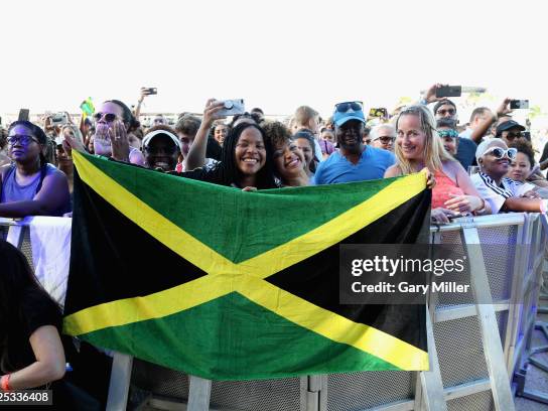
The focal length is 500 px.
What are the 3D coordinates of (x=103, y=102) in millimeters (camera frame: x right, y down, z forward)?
(-1580, -956, 4650)

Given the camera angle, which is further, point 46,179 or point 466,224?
point 46,179

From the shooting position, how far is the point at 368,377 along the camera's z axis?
108 inches

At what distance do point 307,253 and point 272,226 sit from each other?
0.78ft

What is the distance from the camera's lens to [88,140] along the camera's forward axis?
5.92m

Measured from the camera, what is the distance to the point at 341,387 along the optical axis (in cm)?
272

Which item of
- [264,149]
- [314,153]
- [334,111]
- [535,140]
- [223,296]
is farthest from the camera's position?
[535,140]

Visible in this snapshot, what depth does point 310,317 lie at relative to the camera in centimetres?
265

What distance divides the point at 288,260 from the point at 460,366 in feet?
4.11

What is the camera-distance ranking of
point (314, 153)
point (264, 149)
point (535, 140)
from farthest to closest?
point (535, 140) > point (314, 153) > point (264, 149)

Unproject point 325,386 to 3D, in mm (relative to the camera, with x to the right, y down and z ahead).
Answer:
(277, 966, 2659)

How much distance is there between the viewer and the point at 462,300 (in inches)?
112

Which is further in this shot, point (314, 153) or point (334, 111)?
point (314, 153)

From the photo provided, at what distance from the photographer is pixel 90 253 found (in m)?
2.80

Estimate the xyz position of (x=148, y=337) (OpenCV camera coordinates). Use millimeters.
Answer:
(-685, 724, 2739)

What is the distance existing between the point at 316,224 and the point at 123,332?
122cm

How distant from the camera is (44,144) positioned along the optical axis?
11.8 ft

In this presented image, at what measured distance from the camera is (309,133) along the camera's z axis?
5044mm

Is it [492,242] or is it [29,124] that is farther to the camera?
[29,124]

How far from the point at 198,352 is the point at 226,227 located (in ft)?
2.23

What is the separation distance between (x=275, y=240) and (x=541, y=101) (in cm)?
7201

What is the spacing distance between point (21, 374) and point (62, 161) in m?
2.14

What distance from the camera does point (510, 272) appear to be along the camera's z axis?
3061mm
